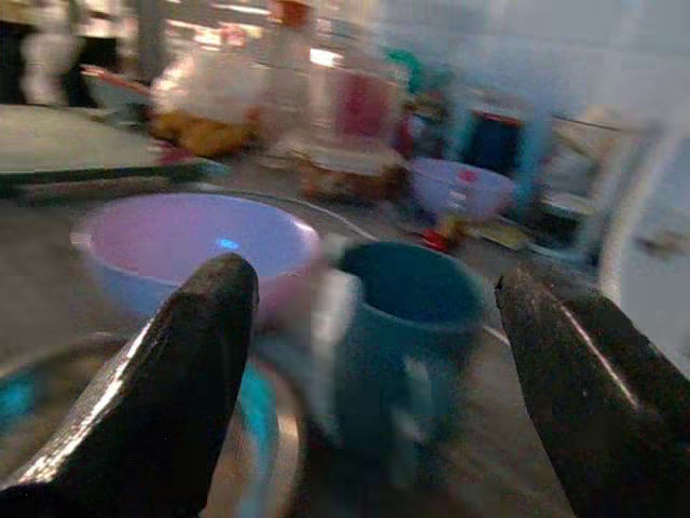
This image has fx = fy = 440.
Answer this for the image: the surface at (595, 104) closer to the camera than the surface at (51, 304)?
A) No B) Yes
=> A) No
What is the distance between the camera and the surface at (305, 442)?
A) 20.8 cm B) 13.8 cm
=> A) 20.8 cm
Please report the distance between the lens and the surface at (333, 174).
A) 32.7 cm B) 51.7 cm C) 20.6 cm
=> B) 51.7 cm
